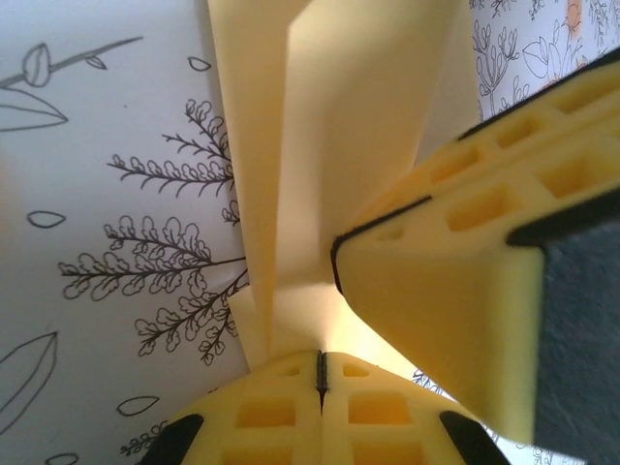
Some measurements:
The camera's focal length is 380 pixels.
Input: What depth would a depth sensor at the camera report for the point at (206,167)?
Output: 2.9 inches
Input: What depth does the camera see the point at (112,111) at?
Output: 2.5 inches
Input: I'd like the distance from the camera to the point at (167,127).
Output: 2.7 inches
